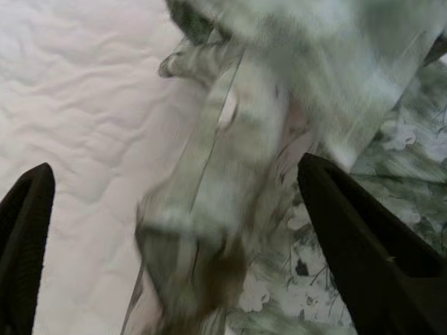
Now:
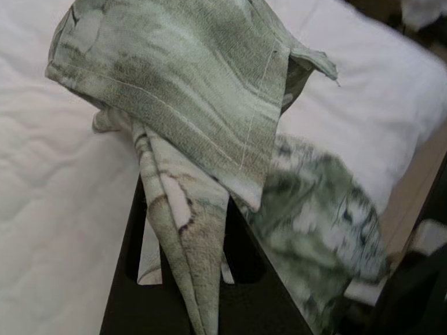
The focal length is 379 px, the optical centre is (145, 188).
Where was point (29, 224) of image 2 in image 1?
[114, 201]
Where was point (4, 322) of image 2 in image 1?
[113, 292]
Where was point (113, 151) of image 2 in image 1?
[177, 115]
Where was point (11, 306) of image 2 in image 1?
[115, 277]
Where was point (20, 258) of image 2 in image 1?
[113, 234]
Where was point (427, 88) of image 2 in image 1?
out of view
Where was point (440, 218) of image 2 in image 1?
out of view
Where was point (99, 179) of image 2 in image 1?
[169, 144]
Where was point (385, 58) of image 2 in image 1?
out of view
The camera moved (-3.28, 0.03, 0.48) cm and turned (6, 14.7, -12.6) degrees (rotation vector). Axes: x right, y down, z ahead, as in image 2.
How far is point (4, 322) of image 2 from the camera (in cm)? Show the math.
Same point in image 1: (113, 292)
Lens distortion: small
With the camera's turn undone = (113, 292) rotated by (-6, -14.7, 12.6) degrees = (-21, 323)
Disparity in x = -21 − 4 = -25 px
Pixels from centre = -21 − 145 = -166 px
Depth = (focal length × move right − pixels from centre × move ahead) / disparity = (379 × (-3.28) − (-166) × 0.48) / (-25) = (-1243.12 − (-79.68)) / (-25) = -1163.44 / (-25) = 46.5 cm
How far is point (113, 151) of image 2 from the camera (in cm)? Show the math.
Same point in image 1: (177, 115)
Lens distortion: small
With the camera's turn undone = (177, 115) rotated by (-6, -14.7, 12.6) degrees = (91, 153)
Disparity in x = 91 − 113 = -22 px
Pixels from centre = 91 − 145 = -54 px
Depth = (focal length × move right − pixels from centre × move ahead) / disparity = (379 × (-3.28) − (-54) × 0.48) / (-22) = (-1243.12 − (-25.92)) / (-22) = -1217.2 / (-22) = 55.3 cm
